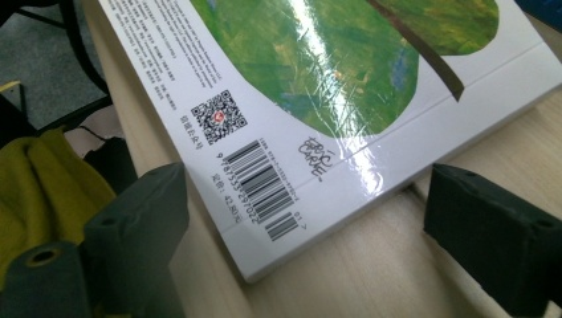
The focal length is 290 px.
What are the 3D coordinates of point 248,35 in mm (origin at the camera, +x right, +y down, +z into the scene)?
(-12, -46, 107)

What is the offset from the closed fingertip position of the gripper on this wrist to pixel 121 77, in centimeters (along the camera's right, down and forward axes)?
(-9.6, -5.1, 4.4)

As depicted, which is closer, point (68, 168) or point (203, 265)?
point (203, 265)

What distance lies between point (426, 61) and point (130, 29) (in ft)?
0.39

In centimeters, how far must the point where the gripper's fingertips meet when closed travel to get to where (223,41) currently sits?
6.2

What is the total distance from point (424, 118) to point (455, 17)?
5.4 centimetres

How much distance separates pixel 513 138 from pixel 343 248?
0.259ft

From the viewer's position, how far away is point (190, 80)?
10.1 cm

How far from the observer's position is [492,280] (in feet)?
0.21

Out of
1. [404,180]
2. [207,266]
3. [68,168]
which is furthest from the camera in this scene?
[68,168]

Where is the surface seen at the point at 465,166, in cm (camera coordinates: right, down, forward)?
(6.4, 0.3, 9.9)

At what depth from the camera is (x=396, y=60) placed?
0.11 metres

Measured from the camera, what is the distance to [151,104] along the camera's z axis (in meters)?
0.14

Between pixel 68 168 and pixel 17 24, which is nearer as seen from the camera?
pixel 68 168

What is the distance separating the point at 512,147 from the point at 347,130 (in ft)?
0.23

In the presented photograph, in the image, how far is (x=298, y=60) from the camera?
3.89 inches

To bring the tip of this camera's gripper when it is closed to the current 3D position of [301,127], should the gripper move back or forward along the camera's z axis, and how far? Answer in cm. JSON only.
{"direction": "back", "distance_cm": 2.1}

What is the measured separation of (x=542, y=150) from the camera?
107mm

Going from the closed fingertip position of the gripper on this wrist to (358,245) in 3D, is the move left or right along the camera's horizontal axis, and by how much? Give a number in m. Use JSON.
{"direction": "right", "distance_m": 0.019}

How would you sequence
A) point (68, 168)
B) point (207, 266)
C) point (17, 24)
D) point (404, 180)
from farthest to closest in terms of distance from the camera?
point (17, 24) > point (68, 168) > point (207, 266) > point (404, 180)

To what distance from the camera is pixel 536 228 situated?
5.4 centimetres

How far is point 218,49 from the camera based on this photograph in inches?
4.36

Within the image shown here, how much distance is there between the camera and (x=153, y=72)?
104 millimetres

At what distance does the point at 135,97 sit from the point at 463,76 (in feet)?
0.49

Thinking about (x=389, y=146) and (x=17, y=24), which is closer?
(x=389, y=146)

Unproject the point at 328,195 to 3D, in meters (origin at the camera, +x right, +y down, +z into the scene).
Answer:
(0.014, 0.011, 0.085)

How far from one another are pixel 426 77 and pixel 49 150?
266mm
